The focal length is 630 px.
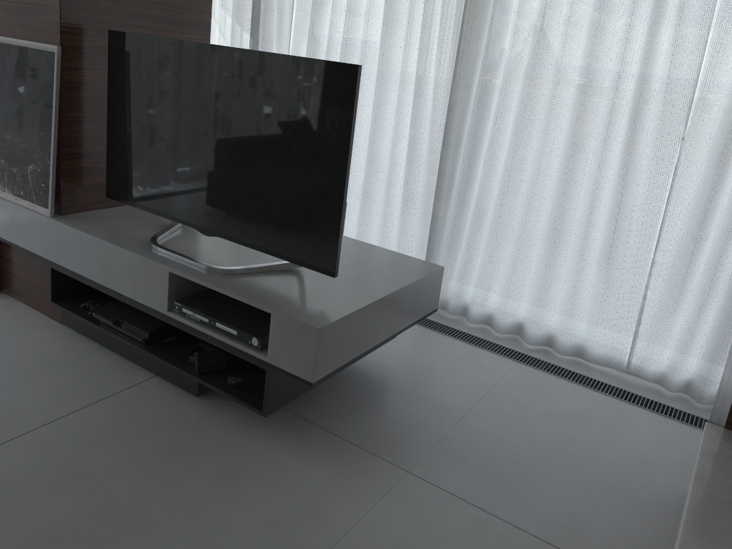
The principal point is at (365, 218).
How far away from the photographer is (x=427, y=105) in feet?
11.0

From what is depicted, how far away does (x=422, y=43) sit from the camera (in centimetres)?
325

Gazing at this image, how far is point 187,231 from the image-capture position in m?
2.68

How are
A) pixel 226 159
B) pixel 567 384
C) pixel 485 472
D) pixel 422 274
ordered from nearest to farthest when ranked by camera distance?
pixel 485 472, pixel 226 159, pixel 422 274, pixel 567 384

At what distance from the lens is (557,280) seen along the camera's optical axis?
3.08 metres

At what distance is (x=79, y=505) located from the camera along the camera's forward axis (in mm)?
1791

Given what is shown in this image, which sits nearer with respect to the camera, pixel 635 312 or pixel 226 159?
pixel 226 159

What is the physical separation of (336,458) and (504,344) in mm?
1313

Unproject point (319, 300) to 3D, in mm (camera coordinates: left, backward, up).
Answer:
(159, -2138, -279)

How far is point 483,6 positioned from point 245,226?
1.66 meters

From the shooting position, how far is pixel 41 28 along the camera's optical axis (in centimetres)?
256

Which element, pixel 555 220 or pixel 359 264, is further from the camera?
pixel 555 220

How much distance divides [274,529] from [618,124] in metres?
2.17

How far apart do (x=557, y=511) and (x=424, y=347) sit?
3.65 feet

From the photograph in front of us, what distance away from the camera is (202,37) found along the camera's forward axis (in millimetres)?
3094

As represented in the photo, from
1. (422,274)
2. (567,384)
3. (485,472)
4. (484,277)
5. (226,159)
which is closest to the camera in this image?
(485,472)

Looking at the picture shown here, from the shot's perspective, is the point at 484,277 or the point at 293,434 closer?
the point at 293,434

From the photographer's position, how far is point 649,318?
9.44 feet

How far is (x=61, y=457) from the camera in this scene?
198cm

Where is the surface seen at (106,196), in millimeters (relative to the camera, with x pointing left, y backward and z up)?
(1125, -2733, 92)

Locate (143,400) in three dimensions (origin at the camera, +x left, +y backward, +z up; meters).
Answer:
(0.82, -2.32, -0.67)

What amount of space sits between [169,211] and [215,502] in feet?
3.76

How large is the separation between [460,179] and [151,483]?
2.00m
